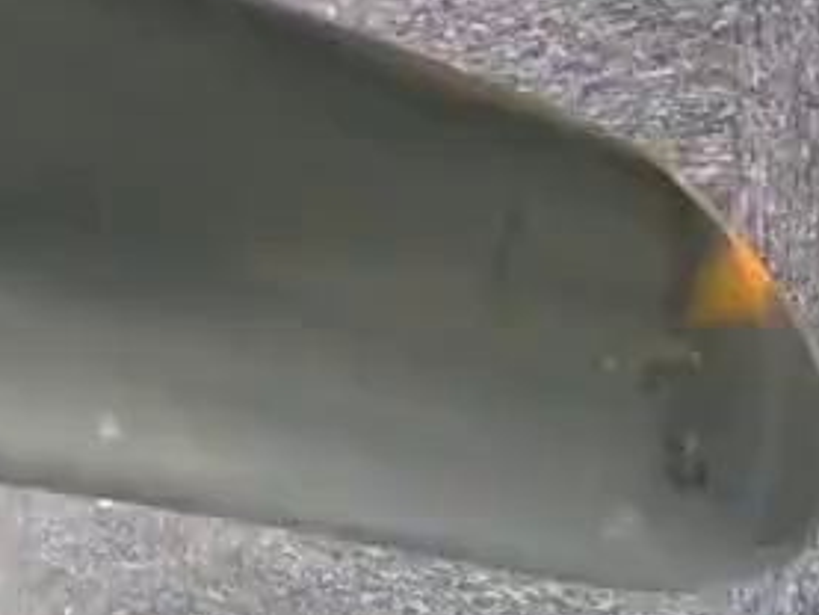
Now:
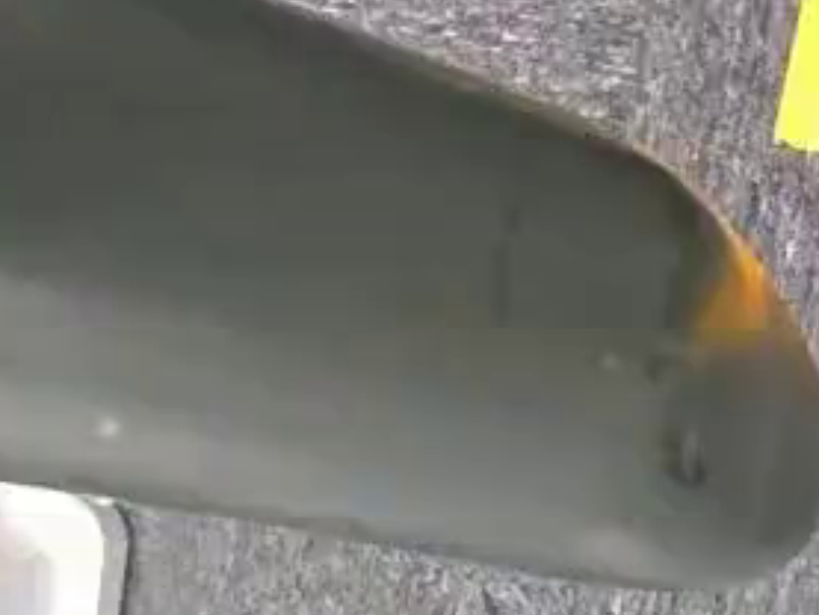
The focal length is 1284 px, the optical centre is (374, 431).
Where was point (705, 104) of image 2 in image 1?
[815, 180]
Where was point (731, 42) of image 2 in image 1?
out of view
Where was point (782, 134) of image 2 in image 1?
out of view
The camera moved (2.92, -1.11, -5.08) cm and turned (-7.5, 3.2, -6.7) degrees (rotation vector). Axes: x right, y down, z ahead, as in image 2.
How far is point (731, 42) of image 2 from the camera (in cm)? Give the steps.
Same point in image 1: out of view, so can't triangulate
Estimated depth ≈ 69.1 cm
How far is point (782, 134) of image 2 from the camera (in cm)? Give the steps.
Same point in image 1: out of view, so can't triangulate
Estimated depth ≈ 67.2 cm
